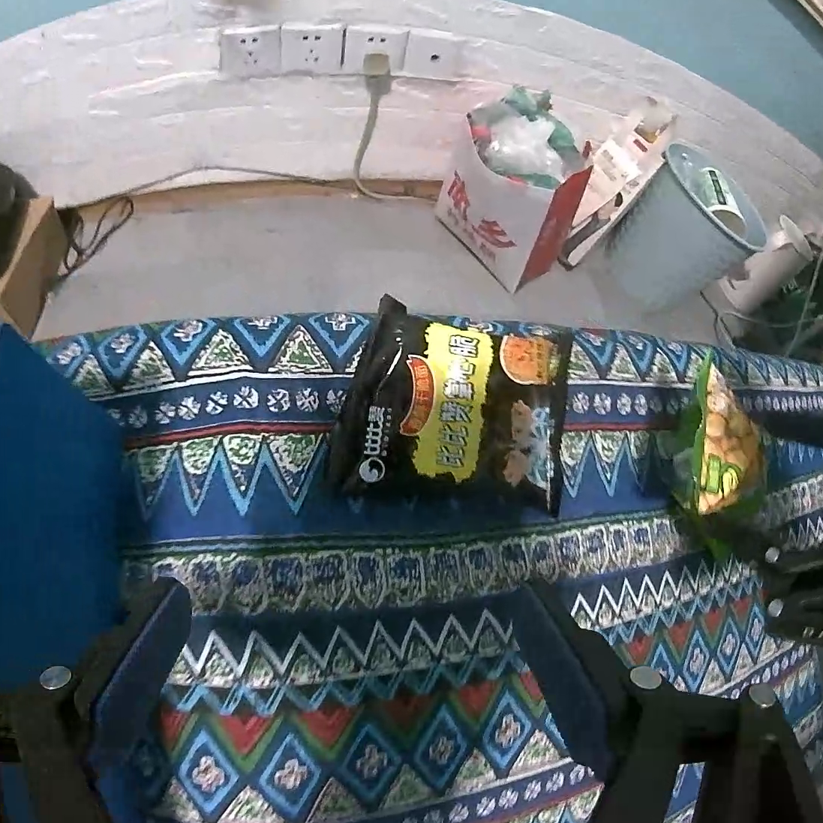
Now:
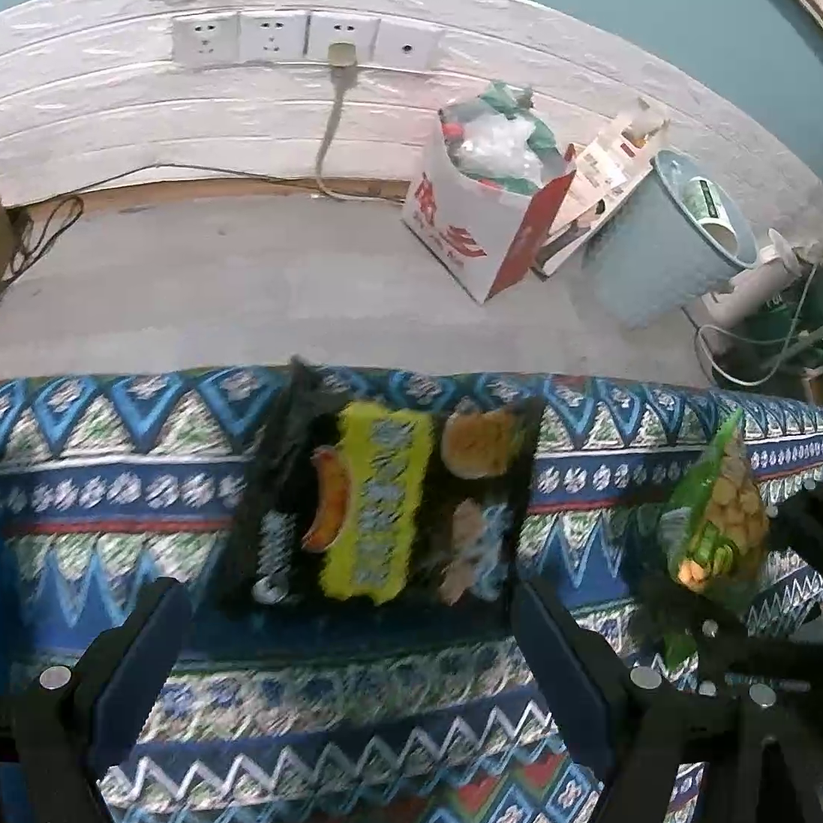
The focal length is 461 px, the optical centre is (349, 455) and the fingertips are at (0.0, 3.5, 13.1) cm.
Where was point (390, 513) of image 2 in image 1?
[464, 406]
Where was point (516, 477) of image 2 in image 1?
[555, 391]
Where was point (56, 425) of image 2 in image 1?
[182, 352]
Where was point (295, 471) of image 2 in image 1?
[392, 374]
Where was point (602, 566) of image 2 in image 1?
[631, 479]
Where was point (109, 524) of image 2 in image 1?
[232, 427]
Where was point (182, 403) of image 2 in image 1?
[293, 334]
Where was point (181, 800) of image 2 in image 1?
[283, 675]
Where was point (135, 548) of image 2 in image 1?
[255, 445]
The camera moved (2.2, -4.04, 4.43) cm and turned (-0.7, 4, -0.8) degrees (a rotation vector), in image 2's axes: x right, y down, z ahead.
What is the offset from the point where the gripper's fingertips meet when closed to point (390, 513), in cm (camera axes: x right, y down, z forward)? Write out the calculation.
Match in image 1: (464, 406)
Lens distortion: small
Without the rotation = (464, 406) rotated by (0.7, -4, 0.8) degrees = (431, 402)
Parallax in y = 402 - 513 = -111 px
Pixels from centre = 402 - 455 = -53 px
Depth = (focal length · move down - pixels from centre · move ahead) / parallax = (461 · (-4.04) - (-53) · 4.43) / (-111) = (-1862.44 - (-234.79)) / (-111) = -1627.65 / (-111) = 14.7 cm
Right of the camera = (x - centre x) · depth / focal length = (390 - 349) · 14.7 / 461 = 1.3 cm
Down from the camera = (y - centre y) · depth / focal length = (513 - 455) · 14.7 / 461 = 1.8 cm
From the fingertips = (right, down, depth) - fingertips = (1.3, 1.8, 14.7) - (0.0, 3.5, 13.1) = (1.3, -1.7, 1.6) cm
Is that point where the fingertips would close? no
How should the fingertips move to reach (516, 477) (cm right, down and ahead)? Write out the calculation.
Match in image 1: (555, 391)
Lens distortion: too large to triangulate
Depth ≈ 15.9 cm
Right of the camera ≈ 6.1 cm
Down from the camera ≈ 0.8 cm
From the fingertips = (right, down, depth) - fingertips = (6.1, 0.8, 15.9) - (0.0, 3.5, 13.1) = (6.1, -2.7, 2.8) cm
Is that point where the fingertips would close? no
